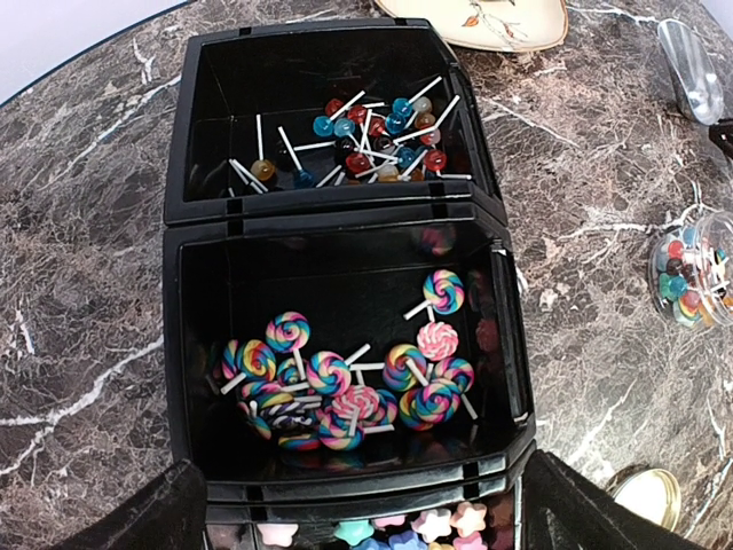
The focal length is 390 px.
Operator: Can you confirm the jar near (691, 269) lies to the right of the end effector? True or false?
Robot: true
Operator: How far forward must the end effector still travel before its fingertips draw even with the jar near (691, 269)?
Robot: 14.2cm
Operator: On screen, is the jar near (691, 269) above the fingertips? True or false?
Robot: true
